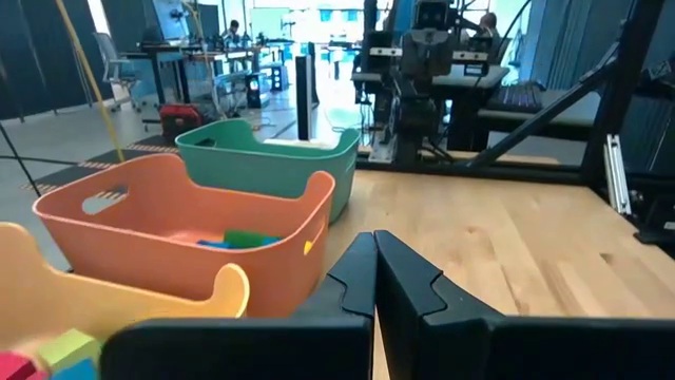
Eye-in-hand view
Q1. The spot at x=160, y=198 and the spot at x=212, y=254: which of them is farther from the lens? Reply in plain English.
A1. The spot at x=160, y=198, it's more distant.

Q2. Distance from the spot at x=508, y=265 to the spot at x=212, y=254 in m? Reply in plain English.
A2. Looks like 0.357 m.

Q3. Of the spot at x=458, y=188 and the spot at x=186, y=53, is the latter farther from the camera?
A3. Yes

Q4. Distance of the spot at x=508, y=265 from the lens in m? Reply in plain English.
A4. It's 0.430 m away.

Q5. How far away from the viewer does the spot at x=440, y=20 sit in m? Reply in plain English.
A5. Close to 0.507 m.

